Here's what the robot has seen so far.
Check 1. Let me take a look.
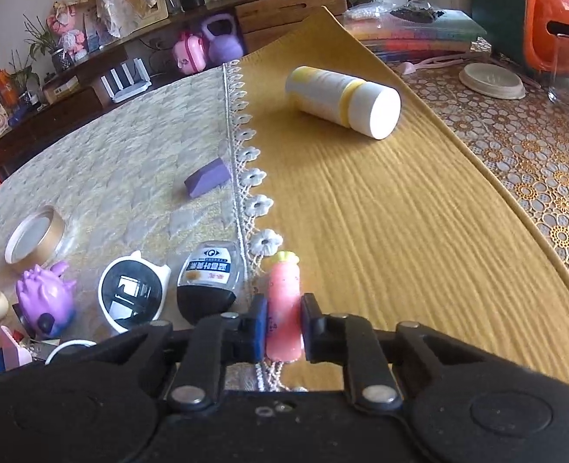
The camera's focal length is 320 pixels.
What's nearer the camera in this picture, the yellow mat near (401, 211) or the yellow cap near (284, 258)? The yellow cap
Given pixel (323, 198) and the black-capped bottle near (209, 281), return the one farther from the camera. Pixel (323, 198)
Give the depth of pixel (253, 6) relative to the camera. About 47.3 inches
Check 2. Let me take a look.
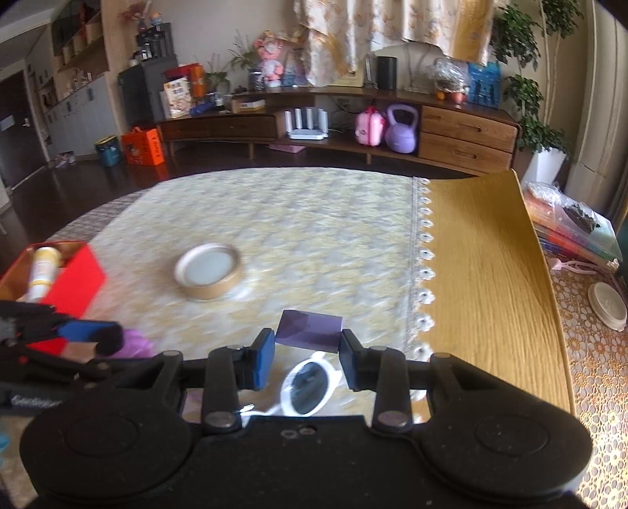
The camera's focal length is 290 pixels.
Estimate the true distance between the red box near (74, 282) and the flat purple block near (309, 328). About 12.6 inches
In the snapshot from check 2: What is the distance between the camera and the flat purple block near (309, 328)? About 5.8 inches
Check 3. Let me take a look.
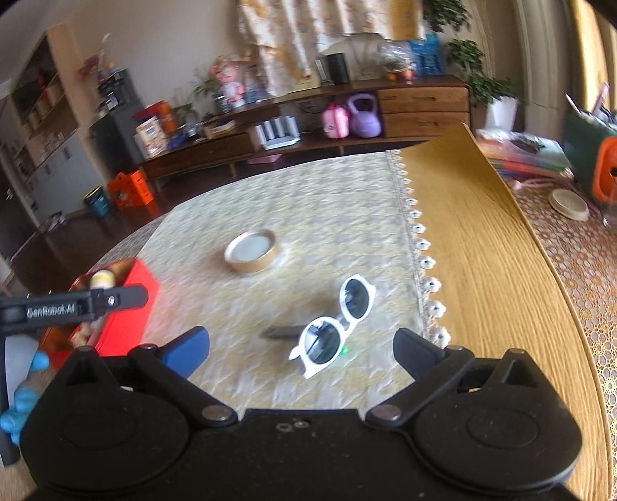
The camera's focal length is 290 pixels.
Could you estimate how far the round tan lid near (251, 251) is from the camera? About 15.7 inches
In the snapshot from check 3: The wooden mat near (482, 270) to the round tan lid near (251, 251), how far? About 12.0 inches
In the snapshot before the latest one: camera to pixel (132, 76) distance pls About 69.0 inches
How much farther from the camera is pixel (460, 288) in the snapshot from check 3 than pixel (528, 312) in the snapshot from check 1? 5.8 inches
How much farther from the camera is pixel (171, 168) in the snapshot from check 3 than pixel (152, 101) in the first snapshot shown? 64.3 inches
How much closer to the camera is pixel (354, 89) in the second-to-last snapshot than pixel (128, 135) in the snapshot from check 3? 20.0 inches
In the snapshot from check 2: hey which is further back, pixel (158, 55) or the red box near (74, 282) Pixel (158, 55)
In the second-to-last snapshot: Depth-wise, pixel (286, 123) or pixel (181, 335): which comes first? Pixel (181, 335)
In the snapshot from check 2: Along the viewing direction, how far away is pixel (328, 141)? About 65.1 inches
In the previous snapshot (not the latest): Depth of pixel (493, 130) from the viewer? About 43.5 inches
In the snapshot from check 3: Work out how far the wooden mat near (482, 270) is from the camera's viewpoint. About 11.4 inches
